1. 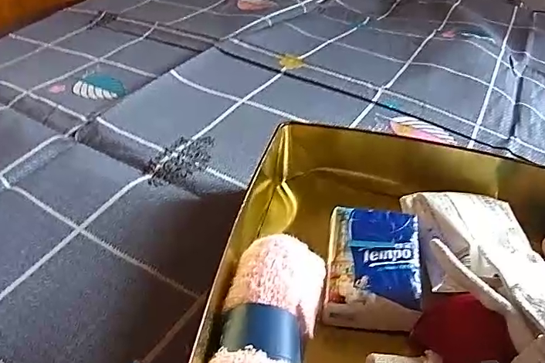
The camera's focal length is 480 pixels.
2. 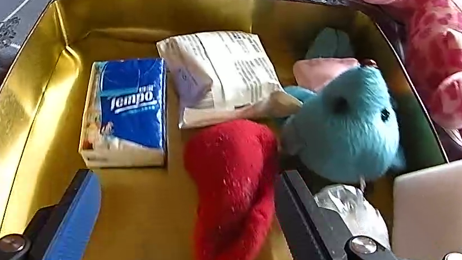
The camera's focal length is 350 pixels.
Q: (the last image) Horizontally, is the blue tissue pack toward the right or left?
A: left
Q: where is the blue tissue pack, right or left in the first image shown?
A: right
